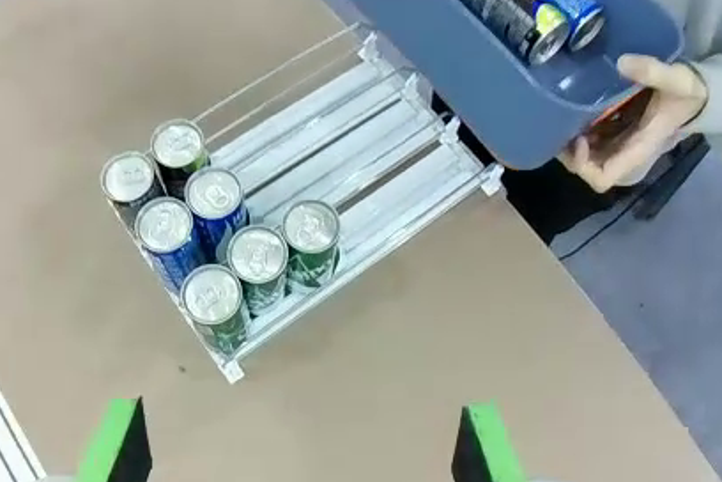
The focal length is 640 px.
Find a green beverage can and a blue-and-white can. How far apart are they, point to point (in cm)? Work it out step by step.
Green beverage can: at (259, 250), depth ≈ 54.6 cm
Blue-and-white can: at (215, 197), depth ≈ 56.2 cm
Gap in the image plane ≈ 6.2 cm
Depth gap = 56.2 − 54.6 = 1.6 cm
Straight-line distance = √(gap in the image plane² + depth gap²) = √(6.2² + 1.6²) = 6.4 cm
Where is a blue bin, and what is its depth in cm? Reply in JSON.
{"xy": [526, 112], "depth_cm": 43.2}
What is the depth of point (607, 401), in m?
0.634
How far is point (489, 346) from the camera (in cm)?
65.6
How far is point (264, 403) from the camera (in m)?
0.638
